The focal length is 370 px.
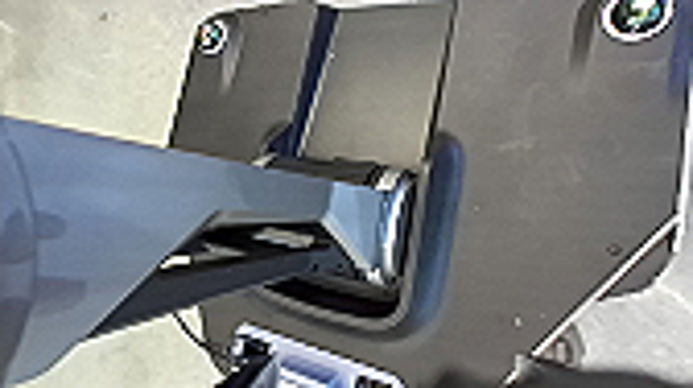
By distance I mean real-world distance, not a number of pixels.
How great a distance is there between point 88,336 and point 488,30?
0.44 m

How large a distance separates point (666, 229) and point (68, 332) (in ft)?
1.40

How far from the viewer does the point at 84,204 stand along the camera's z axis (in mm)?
128

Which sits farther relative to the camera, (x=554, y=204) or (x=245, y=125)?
(x=245, y=125)

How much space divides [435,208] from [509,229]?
0.07 metres

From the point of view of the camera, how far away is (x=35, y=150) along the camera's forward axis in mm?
120

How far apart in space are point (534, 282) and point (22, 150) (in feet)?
1.26

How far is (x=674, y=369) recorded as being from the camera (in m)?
0.55

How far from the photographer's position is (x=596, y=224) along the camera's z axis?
0.35 metres

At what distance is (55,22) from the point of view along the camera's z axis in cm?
118.1

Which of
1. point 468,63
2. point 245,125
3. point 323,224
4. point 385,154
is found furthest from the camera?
point 245,125

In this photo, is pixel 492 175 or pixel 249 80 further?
pixel 249 80

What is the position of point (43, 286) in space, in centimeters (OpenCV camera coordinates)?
(-9.7, 3.0, 12.0)

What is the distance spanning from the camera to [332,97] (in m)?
0.53

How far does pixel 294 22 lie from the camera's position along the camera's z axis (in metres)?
0.53

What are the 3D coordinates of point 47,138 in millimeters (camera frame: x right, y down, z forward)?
(-99, -19, 123)

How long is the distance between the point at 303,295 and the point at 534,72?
1.173 feet

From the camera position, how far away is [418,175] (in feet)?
1.23

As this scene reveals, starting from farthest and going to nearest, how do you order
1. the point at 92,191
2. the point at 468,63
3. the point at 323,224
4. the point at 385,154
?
the point at 385,154 → the point at 468,63 → the point at 323,224 → the point at 92,191

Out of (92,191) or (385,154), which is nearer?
(92,191)

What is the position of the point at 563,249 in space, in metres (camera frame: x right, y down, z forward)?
(0.206, 0.053, 0.354)

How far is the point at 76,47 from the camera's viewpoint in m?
1.14

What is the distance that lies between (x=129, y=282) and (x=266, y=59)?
45.6cm
